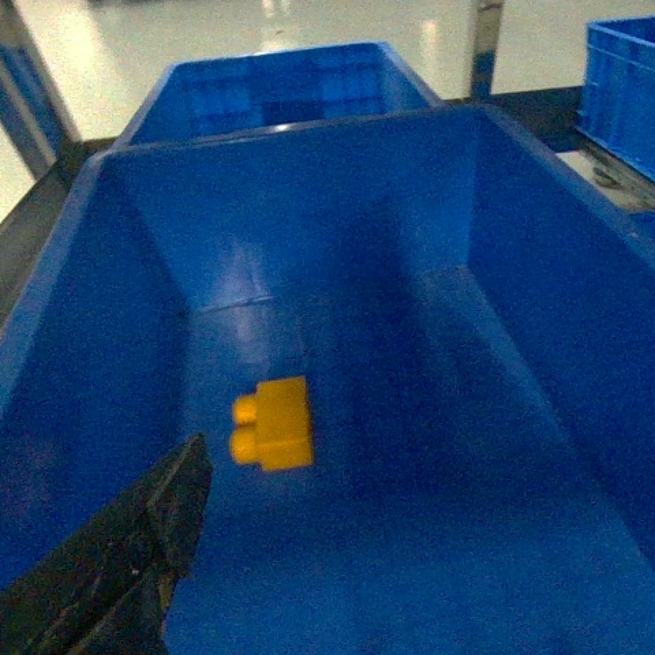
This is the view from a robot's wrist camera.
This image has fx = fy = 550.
> How much farther forward along the approach axis is the yellow block at (273, 425) than the fingertips?
1. 2.4 inches 2. 1.2 inches 3. 4.8 inches 4. 9.5 inches
4.
> Tell me if the yellow block at (273, 425) is further right than the fingers.
1. Yes 2. No
2.
